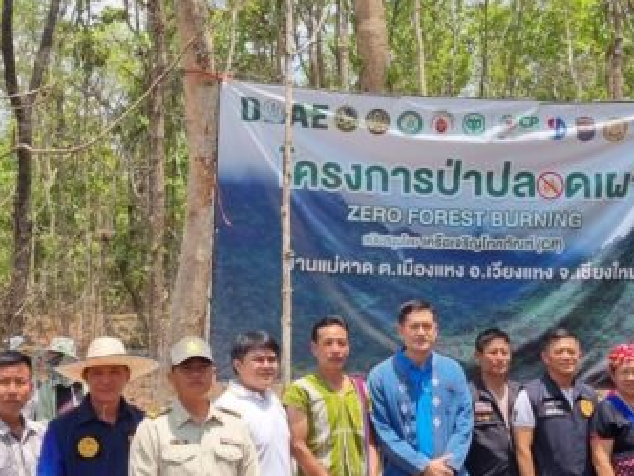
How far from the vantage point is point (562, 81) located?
2239cm

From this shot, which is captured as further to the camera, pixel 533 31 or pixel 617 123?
pixel 533 31

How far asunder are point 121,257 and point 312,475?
44.9 ft

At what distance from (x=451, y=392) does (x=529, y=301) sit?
1452mm

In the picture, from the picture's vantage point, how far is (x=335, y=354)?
5025 mm

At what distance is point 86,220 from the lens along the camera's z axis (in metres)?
18.9

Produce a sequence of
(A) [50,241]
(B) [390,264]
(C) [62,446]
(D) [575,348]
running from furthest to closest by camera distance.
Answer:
1. (A) [50,241]
2. (B) [390,264]
3. (D) [575,348]
4. (C) [62,446]

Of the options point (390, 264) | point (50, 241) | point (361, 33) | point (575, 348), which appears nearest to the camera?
point (575, 348)

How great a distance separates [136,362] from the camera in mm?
4439

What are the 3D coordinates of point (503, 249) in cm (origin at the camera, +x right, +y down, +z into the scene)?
(111, 7, 651)

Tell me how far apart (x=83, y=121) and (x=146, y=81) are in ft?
15.7

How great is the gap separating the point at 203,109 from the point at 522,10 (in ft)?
48.7

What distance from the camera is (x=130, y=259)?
18.0 meters

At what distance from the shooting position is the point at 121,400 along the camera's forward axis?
14.5 ft

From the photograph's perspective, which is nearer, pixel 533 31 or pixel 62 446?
pixel 62 446

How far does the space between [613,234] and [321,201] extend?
69.8 inches

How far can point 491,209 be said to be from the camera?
21.4 feet

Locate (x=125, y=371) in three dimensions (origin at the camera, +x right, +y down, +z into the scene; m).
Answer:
(-0.77, 0.54, 4.40)

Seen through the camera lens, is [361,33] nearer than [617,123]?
No

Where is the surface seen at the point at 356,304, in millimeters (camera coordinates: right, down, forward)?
(229, 390, 6394)

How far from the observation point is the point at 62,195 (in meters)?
19.2

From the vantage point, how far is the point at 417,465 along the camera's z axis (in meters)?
5.01

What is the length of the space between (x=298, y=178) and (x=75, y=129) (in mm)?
13676
